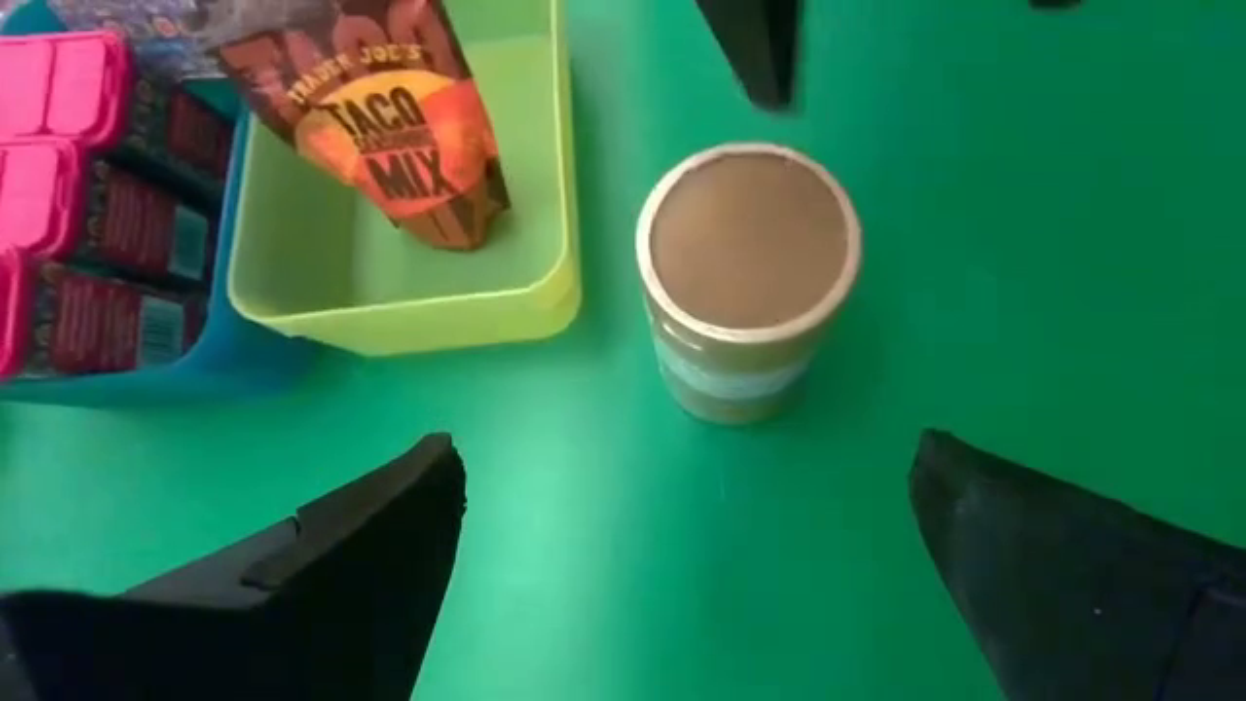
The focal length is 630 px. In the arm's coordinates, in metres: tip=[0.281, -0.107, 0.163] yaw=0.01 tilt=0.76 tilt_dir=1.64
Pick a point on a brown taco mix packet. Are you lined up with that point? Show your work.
Brown taco mix packet: pixel (374, 117)
Spot straight below the gripper: (678, 558)
Error right in the picture ~ -0.108 m
Error up in the picture ~ 0.145 m
Picture right, in the arm's axes = (cos(yaw), sin(yaw)) = (cos(0.01), sin(0.01)) = (1.000, 0.010)
Picture up, in the arm's axes = (-sin(yaw), cos(yaw)) = (-0.010, 1.000)
Move = error right * picture right + error up * picture up = -0.108 * (1.000, 0.010) + 0.145 * (-0.010, 1.000) = (-0.109, 0.144) m
Target = tip + move = (0.281, -0.107) + (-0.109, 0.144) = (0.172, 0.037) m
Length of the move = sqrt((-0.109)**2 + 0.144**2) = 0.181 m
Lined up (within 0.02 m)? 0.181 >= 0.02, so no
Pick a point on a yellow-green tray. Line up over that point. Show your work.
Yellow-green tray: pixel (526, 310)
Spot straight below the gripper: (678, 558)
Error right in the picture ~ -0.055 m
Error up in the picture ~ 0.085 m
Picture right, in the arm's axes = (cos(yaw), sin(yaw)) = (cos(0.01), sin(0.01)) = (1.000, 0.010)
Picture up, in the arm's axes = (-sin(yaw), cos(yaw)) = (-0.010, 1.000)
Move = error right * picture right + error up * picture up = -0.055 * (1.000, 0.010) + 0.085 * (-0.010, 1.000) = (-0.056, 0.084) m
Target = tip + move = (0.281, -0.107) + (-0.056, 0.084) = (0.225, -0.023) m
Length of the move = sqrt((-0.056)**2 + 0.084**2) = 0.101 m
Lined up before the move (within 0.02 m)? 0.101 >= 0.02, so no
